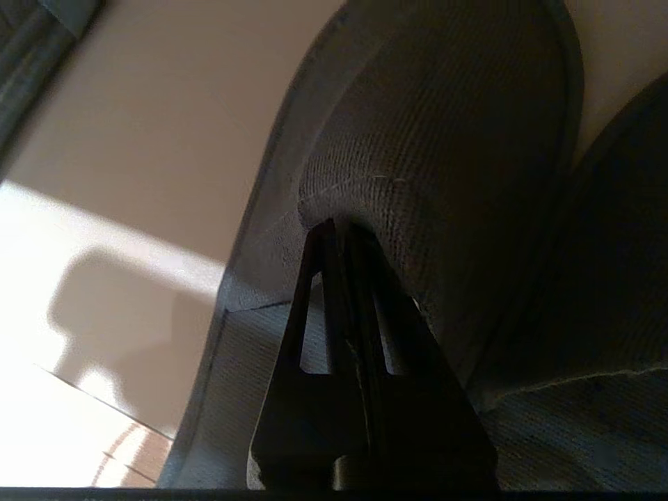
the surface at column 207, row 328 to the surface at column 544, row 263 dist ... 121 mm.
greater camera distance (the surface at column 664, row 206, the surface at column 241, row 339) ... The surface at column 241, row 339.
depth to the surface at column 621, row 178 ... 148 mm.
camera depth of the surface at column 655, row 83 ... 158 mm.
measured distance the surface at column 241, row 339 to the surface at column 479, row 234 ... 90 mm.
